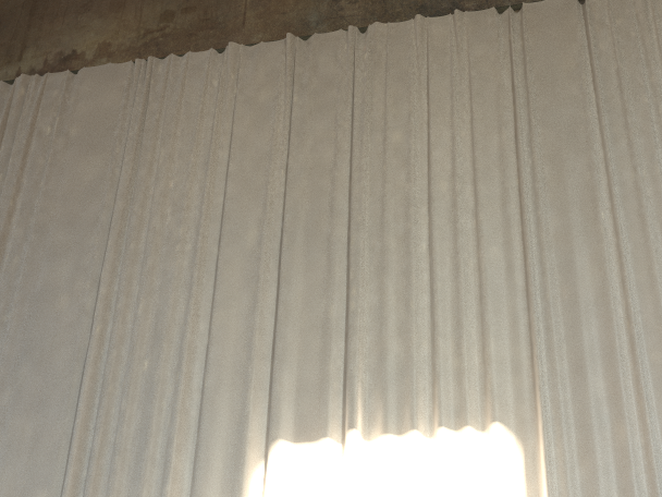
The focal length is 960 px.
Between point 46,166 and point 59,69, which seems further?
point 59,69

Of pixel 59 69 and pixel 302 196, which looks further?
pixel 59 69

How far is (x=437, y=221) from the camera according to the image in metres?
7.71

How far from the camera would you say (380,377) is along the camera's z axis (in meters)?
7.01

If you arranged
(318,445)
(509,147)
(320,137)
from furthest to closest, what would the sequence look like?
(320,137) > (509,147) > (318,445)

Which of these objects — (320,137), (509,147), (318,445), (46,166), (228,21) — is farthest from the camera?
(228,21)

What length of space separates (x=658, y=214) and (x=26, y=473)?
5176 millimetres

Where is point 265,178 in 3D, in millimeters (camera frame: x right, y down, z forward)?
(-552, -580, 8501)

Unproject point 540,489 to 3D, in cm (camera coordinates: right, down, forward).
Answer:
(140, 160, 618)

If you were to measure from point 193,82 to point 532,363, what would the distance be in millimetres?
4449

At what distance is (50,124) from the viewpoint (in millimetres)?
9561

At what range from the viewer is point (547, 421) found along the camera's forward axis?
6.41 metres

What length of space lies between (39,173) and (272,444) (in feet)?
12.6

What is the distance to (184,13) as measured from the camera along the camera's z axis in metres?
10.4

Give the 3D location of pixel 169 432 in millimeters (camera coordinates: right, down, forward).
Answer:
(-1213, 1367, 7173)

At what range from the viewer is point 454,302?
727 centimetres

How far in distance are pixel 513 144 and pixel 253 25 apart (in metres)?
3.22

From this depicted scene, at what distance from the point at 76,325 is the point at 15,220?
1.46 m

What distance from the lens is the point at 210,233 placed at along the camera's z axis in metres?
8.33

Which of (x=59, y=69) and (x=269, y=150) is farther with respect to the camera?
(x=59, y=69)

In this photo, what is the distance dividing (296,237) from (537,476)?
2.89 meters

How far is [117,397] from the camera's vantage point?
7522 mm

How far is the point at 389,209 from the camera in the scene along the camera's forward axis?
7.93 meters
